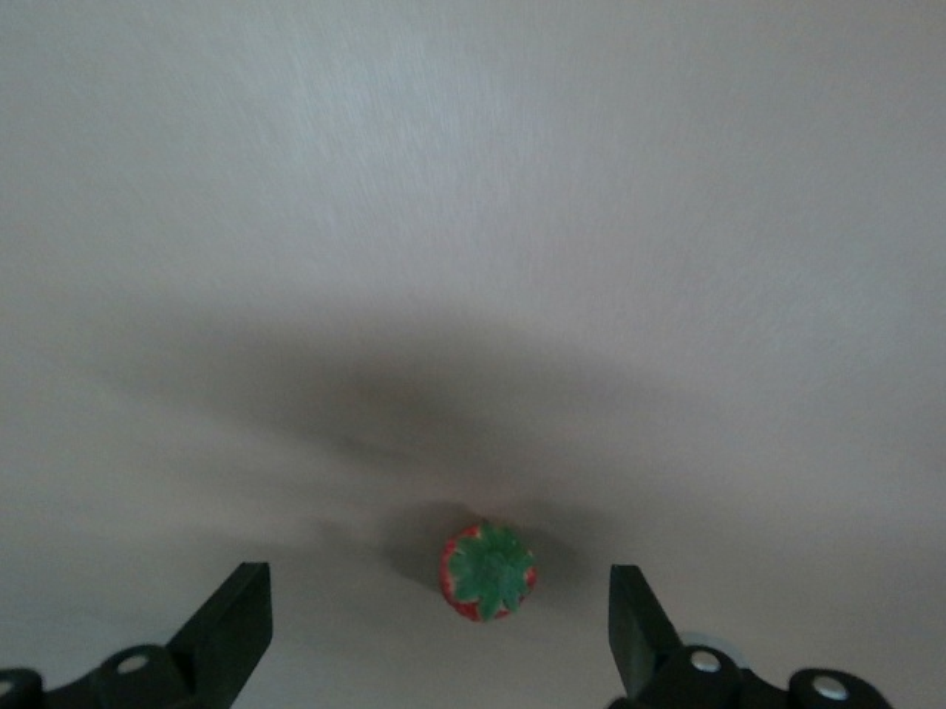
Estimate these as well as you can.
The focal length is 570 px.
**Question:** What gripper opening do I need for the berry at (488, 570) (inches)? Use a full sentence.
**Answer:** The breadth of the berry at (488, 570) is about 1.2 inches.

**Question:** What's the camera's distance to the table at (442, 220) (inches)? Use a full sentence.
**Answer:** The camera sees the table at (442, 220) at a depth of 7.2 inches.

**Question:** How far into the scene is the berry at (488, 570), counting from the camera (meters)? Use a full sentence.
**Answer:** From the lens, the berry at (488, 570) is about 0.187 meters away.

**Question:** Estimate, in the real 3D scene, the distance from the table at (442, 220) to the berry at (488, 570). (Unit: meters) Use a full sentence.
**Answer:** The segment joining the table at (442, 220) and the berry at (488, 570) has a length of 0.114 meters.

